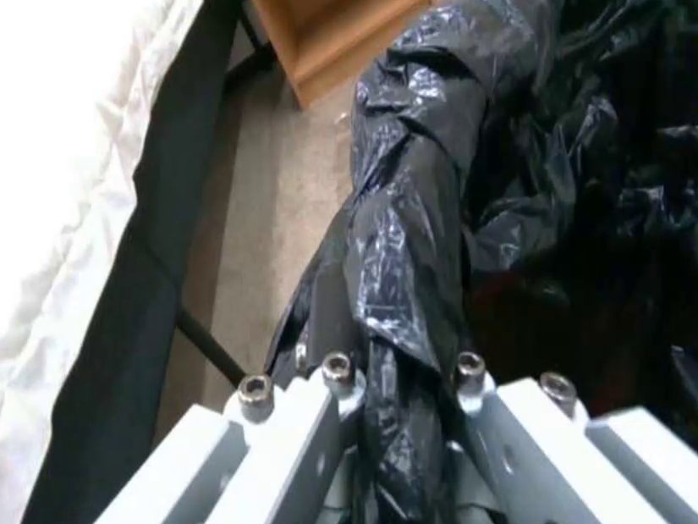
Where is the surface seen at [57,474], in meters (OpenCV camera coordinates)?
(-0.246, 0.134, 0.335)

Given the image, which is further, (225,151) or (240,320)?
(225,151)

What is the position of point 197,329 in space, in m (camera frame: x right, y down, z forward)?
(-0.233, 0.078, 0.625)

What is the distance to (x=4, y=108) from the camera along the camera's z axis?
1.038 feet

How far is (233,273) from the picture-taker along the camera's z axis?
0.876 metres

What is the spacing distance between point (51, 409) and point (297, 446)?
331 mm

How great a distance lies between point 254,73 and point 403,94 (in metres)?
1.385

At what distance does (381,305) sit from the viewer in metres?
0.099

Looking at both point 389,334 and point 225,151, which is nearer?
point 389,334

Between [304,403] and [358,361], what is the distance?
2.0cm

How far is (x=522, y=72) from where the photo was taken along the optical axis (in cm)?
14.3

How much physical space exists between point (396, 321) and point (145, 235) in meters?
0.516

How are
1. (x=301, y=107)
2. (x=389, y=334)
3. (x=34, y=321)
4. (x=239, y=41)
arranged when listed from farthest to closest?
(x=239, y=41)
(x=301, y=107)
(x=34, y=321)
(x=389, y=334)

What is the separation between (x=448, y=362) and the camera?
9.8 cm

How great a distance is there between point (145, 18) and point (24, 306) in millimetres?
398

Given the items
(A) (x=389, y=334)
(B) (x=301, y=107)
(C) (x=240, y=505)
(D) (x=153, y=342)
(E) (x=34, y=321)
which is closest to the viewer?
(C) (x=240, y=505)

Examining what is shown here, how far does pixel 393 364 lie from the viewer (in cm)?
9.4

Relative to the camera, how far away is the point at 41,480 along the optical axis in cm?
32.1

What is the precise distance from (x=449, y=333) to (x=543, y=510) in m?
0.036

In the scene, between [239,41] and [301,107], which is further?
[239,41]

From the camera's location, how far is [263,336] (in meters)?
0.742

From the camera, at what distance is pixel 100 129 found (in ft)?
1.356

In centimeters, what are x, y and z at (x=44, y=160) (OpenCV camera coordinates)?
(-25.5, -6.4, 33.6)
